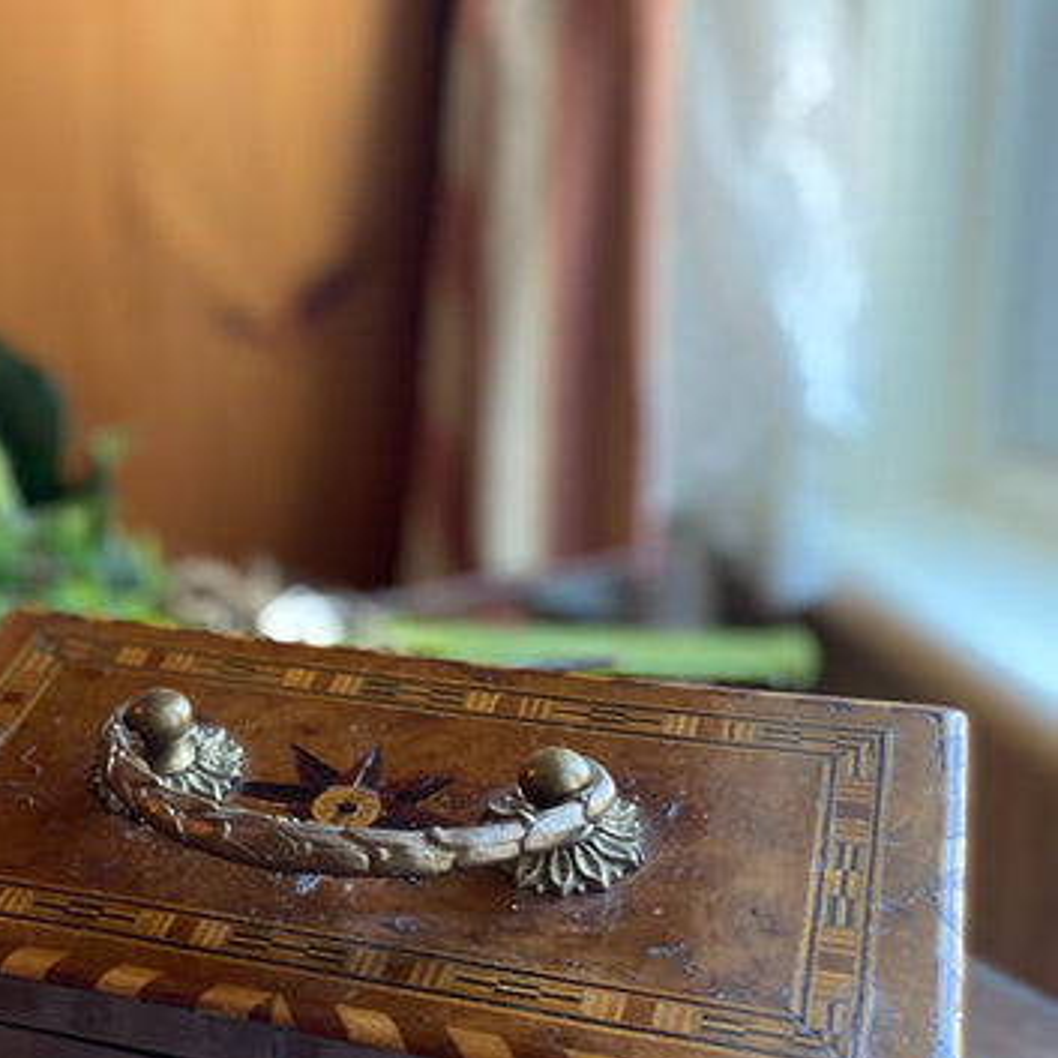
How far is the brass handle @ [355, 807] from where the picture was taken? Close to 66.1 centimeters.
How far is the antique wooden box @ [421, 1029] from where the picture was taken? Close to 60.1 centimeters.
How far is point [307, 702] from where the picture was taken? Close to 70.5 centimeters.
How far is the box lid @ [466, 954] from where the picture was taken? Close to 62.0 centimeters.
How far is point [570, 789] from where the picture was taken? Close to 63.3 centimeters.
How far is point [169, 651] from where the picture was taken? Close to 73.2 centimeters.
